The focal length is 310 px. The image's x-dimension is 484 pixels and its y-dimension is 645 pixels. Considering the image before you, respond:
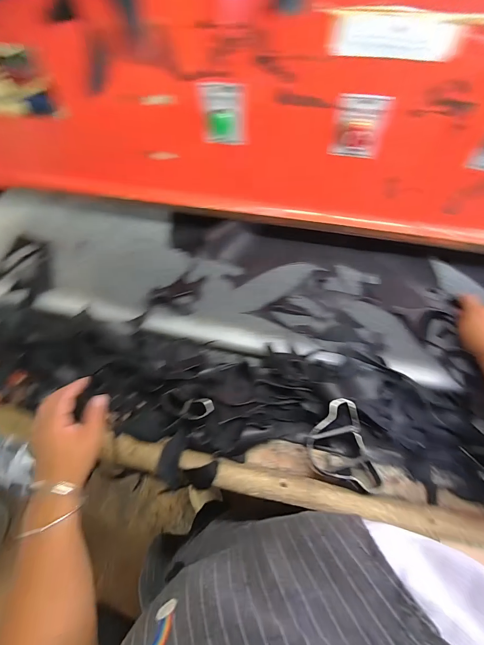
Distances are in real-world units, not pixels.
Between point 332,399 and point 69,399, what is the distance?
0.385 metres

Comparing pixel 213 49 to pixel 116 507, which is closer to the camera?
pixel 213 49

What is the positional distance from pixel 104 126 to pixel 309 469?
0.679 m

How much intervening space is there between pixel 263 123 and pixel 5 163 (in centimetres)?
58.2

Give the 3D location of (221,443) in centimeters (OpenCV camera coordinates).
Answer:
(-3.2, 19.4, 49.2)

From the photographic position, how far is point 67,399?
39.9 cm

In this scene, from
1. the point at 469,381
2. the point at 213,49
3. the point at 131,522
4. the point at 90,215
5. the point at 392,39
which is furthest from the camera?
the point at 131,522

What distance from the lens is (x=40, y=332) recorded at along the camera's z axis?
58.2 centimetres

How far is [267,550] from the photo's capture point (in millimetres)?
262

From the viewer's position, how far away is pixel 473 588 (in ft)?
0.641

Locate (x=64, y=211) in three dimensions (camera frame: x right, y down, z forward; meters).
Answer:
(-0.395, -0.249, 0.684)

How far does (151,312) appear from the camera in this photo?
591 mm

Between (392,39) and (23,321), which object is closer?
(392,39)

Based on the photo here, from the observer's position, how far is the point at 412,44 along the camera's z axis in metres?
0.380

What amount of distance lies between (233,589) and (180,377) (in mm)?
321

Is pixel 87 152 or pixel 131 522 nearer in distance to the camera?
pixel 87 152

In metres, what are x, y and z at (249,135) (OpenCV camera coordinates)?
(0.015, -0.372, 0.608)

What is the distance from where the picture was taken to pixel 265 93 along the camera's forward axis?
561 mm

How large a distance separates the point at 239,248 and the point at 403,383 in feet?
1.319

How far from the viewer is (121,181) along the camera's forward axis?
624 millimetres

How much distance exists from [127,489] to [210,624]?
1209 millimetres

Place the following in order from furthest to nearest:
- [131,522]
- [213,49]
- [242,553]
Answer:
1. [131,522]
2. [213,49]
3. [242,553]

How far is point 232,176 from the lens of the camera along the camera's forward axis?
65.5 cm
